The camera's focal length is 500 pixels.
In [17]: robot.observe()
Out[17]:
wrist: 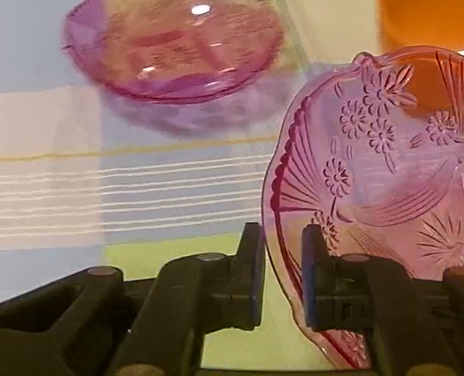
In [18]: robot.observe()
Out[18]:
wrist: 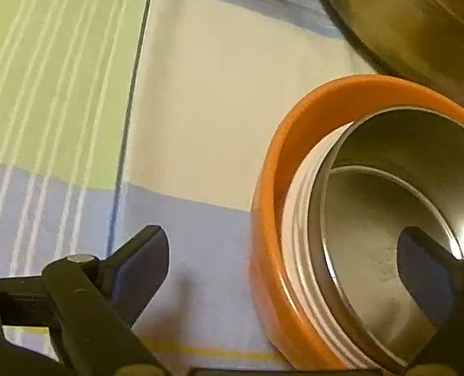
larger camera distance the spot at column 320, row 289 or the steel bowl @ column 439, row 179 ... steel bowl @ column 439, row 179
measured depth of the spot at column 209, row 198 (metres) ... 0.242
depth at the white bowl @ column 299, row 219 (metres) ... 0.164
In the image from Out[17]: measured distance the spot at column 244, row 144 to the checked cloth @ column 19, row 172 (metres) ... 0.171
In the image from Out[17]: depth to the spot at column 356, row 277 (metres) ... 0.101
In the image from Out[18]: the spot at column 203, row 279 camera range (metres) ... 0.223
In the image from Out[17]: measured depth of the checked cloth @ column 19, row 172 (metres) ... 0.346
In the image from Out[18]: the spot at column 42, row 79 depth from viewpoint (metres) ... 0.241
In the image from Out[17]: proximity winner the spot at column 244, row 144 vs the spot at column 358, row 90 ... spot at column 358, row 90
